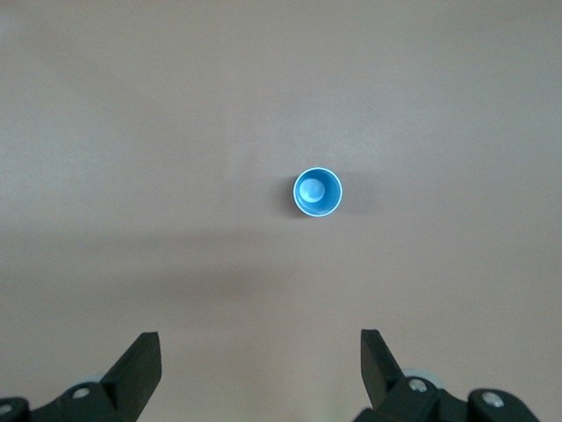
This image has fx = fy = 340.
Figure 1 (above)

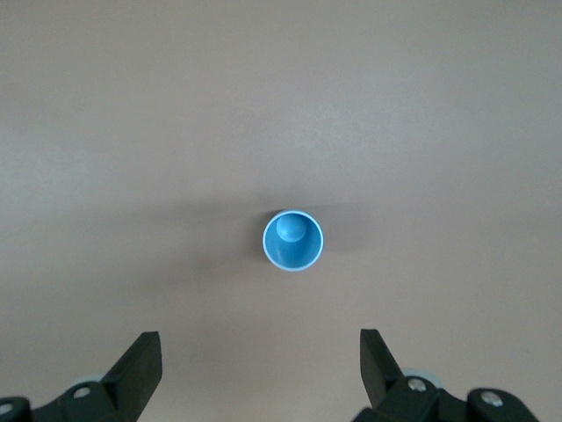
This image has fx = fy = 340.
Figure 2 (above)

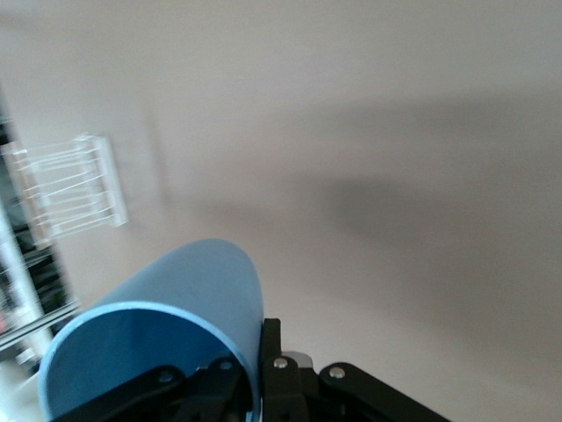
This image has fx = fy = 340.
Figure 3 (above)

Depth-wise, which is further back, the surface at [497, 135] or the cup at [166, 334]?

surface at [497, 135]

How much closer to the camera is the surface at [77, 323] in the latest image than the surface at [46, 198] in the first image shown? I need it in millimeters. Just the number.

536

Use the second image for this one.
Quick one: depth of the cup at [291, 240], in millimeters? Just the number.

551

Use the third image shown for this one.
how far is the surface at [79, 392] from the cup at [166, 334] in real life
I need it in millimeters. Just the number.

58

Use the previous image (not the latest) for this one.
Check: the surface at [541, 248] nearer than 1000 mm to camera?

Yes

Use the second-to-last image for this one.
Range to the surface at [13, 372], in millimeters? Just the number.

591

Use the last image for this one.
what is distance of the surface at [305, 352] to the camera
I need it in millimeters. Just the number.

614

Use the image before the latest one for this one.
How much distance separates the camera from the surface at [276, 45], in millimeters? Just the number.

512

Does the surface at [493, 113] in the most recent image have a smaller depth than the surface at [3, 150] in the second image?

Yes

